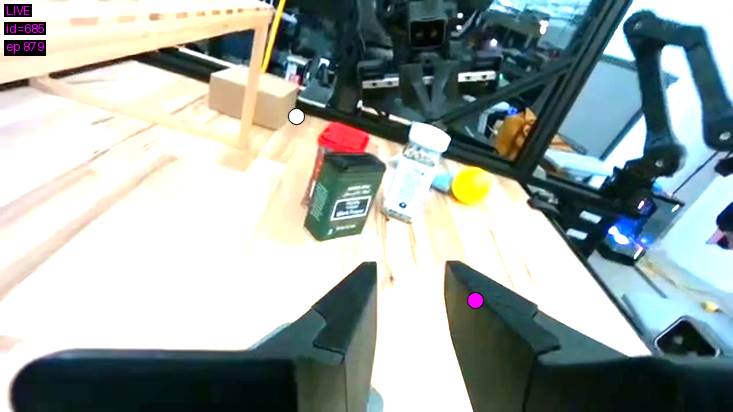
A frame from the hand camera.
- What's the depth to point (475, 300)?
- ~3.0 in
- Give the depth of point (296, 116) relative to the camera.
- ~25.7 in
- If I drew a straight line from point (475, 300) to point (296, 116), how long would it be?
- ~24.6 in
